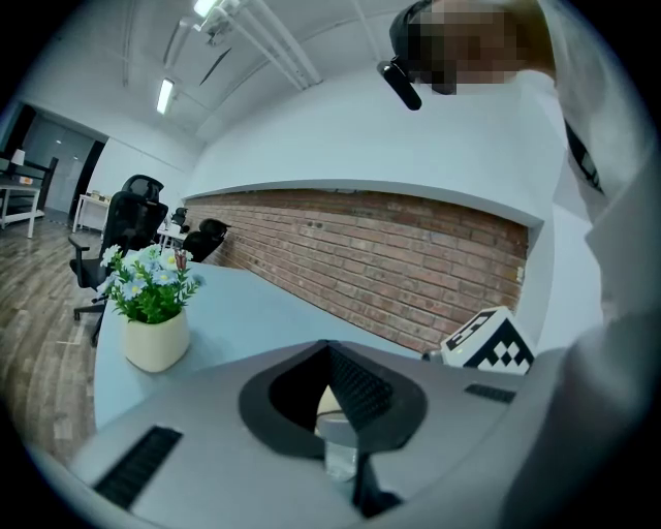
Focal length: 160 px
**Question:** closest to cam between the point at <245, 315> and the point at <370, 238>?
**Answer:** Between the point at <245, 315> and the point at <370, 238>, the one that comes first in depth is the point at <245, 315>.

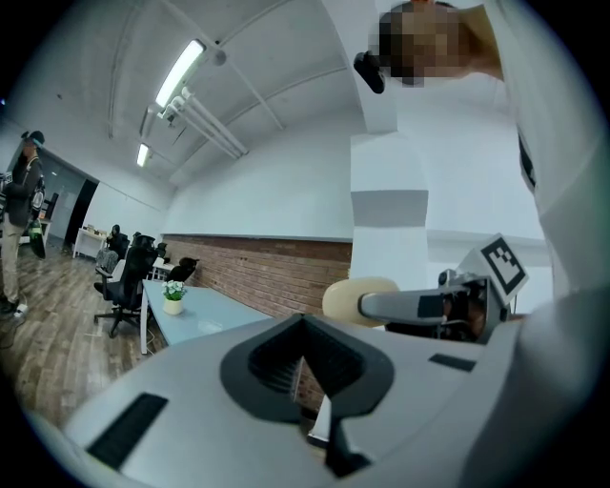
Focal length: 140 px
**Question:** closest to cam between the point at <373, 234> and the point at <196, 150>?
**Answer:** Between the point at <373, 234> and the point at <196, 150>, the one that comes first in depth is the point at <373, 234>.

